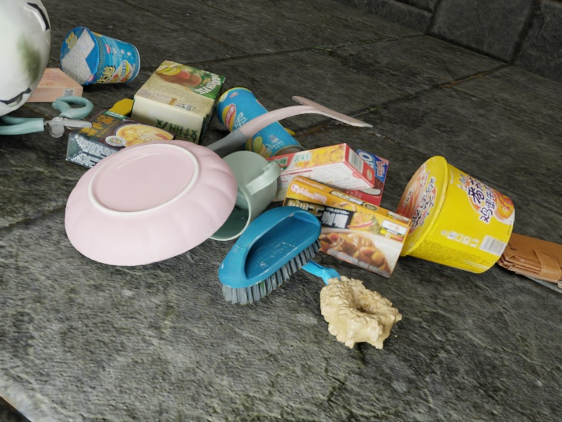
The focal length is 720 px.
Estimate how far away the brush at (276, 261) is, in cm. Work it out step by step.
Opposite edges: (223, 295), (318, 219)
Actual size parallel to the image plane ≈ 12.9 cm
Size in pixels = √((318 - 223)² + (295 - 219)²) = 122 px
Depth = focal length · actual size / size in pixels = 720 · 12.9 / 122 = 76.1 cm
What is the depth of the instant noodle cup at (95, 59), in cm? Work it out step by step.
Opposite edges: (60, 56), (140, 57)
Actual size parallel to the image plane ≈ 13.7 cm
Size in pixels = √((140 - 60)² + (57 - 56)²) = 80 px
Depth = focal length · actual size / size in pixels = 720 · 13.7 / 80 = 123.3 cm
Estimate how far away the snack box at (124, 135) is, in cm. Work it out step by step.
Opposite edges: (65, 159), (158, 128)
Actual size parallel to the image plane ≈ 13.3 cm
Size in pixels = √((158 - 65)² + (159 - 128)²) = 98 px
Depth = focal length · actual size / size in pixels = 720 · 13.3 / 98 = 97.7 cm
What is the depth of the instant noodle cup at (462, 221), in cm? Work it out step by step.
Opposite edges: (402, 194), (501, 255)
Actual size parallel to the image plane ≈ 15.1 cm
Size in pixels = √((501 - 402)² + (255 - 194)²) = 116 px
Depth = focal length · actual size / size in pixels = 720 · 15.1 / 116 = 93.7 cm
